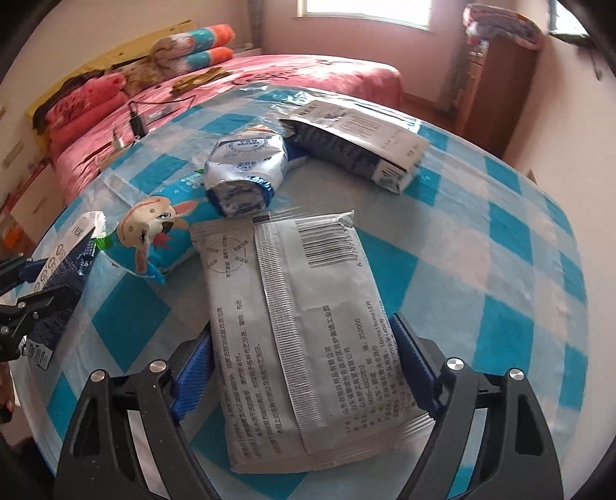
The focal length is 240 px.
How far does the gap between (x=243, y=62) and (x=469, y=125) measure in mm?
1548

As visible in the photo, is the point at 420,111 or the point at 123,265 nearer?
the point at 123,265

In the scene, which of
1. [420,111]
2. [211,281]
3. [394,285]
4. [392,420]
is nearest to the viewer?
[392,420]

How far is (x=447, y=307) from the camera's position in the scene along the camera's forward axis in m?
0.13

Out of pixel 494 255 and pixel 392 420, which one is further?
pixel 494 255

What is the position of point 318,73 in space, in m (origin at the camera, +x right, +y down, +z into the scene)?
(0.034, -0.730, 0.752)

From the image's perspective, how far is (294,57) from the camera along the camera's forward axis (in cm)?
121.2

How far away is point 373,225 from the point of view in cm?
16.0

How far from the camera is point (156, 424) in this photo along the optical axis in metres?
0.04

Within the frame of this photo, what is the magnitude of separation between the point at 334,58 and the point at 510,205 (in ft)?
5.40

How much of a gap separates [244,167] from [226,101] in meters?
0.27

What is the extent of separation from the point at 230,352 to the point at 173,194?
0.357 ft

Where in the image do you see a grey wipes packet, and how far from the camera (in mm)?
(296, 339), 93 mm

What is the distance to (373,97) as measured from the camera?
92.3cm

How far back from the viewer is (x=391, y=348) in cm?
9.2

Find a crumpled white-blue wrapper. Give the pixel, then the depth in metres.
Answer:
[246,173], 0.127 metres

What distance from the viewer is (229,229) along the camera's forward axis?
0.401 feet

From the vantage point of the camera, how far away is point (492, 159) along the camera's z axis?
0.764 ft

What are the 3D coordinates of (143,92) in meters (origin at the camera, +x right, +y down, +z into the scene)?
(-1.242, -1.204, 1.113)

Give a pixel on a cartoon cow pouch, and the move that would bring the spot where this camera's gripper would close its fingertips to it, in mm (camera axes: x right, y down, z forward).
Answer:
(153, 234), offset (-89, -48, -17)
